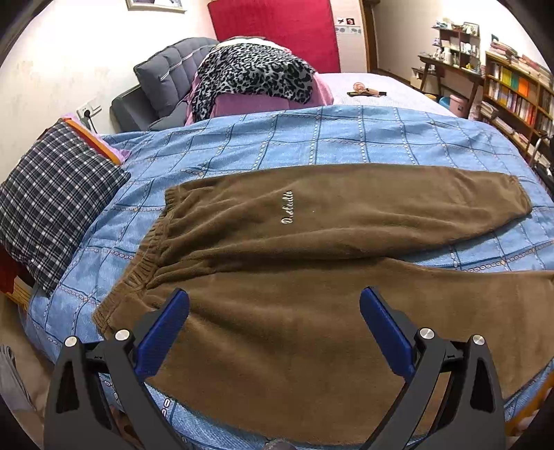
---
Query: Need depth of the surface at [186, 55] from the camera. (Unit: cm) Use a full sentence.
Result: The scene depth at the surface at [186, 55] is 116.6 cm.
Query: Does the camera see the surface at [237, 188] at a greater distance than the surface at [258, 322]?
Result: Yes
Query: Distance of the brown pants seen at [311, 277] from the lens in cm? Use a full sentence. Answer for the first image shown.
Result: The brown pants seen at [311, 277] appear at a camera distance of 27.1 cm.
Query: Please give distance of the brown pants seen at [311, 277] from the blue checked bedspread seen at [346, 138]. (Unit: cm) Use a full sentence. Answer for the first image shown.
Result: The actual distance between the brown pants seen at [311, 277] and the blue checked bedspread seen at [346, 138] is close to 41.6 cm.
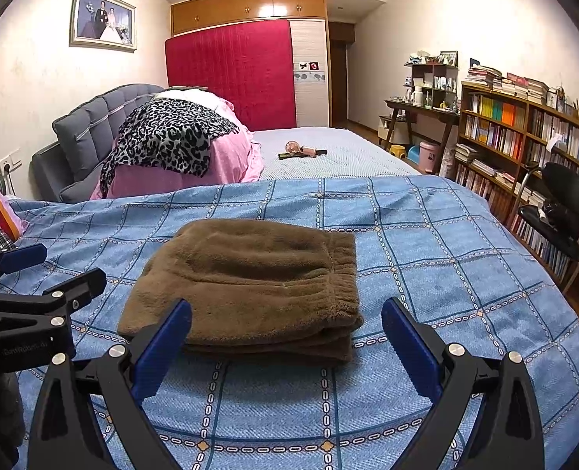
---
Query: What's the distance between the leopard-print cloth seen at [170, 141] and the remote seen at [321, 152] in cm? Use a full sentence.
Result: The actual distance between the leopard-print cloth seen at [170, 141] and the remote seen at [321, 152] is close to 98.7 cm.
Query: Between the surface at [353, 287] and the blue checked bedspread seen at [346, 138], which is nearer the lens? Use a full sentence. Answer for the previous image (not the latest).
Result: Between the blue checked bedspread seen at [346, 138] and the surface at [353, 287], the one more in the foreground is the surface at [353, 287].
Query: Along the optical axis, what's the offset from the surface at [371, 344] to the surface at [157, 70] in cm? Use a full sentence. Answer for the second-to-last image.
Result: The surface at [157, 70] is farther from the camera than the surface at [371, 344] by 67.4 cm.
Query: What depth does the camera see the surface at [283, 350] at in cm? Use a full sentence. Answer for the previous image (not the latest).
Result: The range from the camera to the surface at [283, 350] is 20.5 cm.
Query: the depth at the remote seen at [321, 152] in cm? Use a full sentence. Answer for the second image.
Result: The camera is separated from the remote seen at [321, 152] by 152.9 cm.
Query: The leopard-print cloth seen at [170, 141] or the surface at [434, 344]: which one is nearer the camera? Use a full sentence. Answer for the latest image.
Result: For the leopard-print cloth seen at [170, 141] versus the surface at [434, 344], closer to the camera is the surface at [434, 344].
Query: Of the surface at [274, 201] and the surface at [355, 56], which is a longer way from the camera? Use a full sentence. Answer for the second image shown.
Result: Of the surface at [274, 201] and the surface at [355, 56], the one with the larger depth is the surface at [355, 56].
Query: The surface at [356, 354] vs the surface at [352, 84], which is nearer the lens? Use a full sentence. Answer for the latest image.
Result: Of the surface at [356, 354] and the surface at [352, 84], the one in front from the camera's view is the surface at [356, 354].
